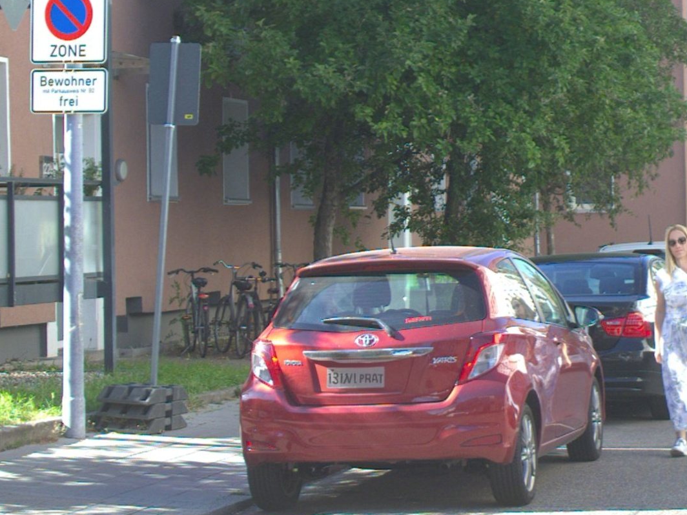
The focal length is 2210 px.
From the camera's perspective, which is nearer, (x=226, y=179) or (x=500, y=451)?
(x=500, y=451)

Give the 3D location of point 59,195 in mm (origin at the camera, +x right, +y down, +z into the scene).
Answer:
(-2721, -587, 21234)

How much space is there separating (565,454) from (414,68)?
11495mm

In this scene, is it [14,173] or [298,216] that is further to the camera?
[298,216]

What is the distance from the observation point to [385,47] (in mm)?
25059

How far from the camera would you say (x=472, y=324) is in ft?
41.3

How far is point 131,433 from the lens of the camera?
1650cm

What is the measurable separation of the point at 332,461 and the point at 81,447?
3.59 metres

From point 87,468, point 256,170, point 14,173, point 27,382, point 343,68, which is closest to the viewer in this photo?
point 87,468

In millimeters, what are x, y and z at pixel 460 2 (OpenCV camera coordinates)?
(1343, -2901, 25263)

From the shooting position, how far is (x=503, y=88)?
25.6m

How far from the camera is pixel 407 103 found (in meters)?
28.5

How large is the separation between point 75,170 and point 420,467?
1289cm

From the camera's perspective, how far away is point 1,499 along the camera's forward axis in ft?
43.0

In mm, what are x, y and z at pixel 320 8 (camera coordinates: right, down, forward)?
(-264, -2813, 25168)

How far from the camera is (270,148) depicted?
90.0 ft

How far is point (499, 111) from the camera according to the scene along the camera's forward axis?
25.3 meters

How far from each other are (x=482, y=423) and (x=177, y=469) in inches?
124

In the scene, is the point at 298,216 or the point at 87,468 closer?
the point at 87,468

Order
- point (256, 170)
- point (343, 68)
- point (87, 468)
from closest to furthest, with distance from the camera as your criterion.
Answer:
1. point (87, 468)
2. point (343, 68)
3. point (256, 170)

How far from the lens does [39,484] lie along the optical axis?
45.2 ft

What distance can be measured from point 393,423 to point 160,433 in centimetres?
443

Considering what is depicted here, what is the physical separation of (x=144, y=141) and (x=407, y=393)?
1430cm
